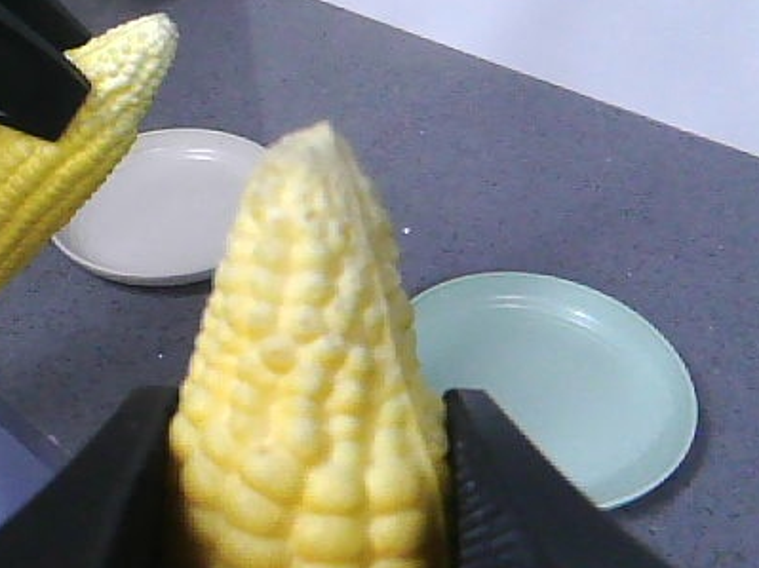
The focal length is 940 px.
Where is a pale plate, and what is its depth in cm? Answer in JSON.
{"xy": [573, 365], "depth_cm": 65.7}
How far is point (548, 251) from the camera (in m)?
0.77
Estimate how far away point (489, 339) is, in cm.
67.6
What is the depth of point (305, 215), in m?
0.11
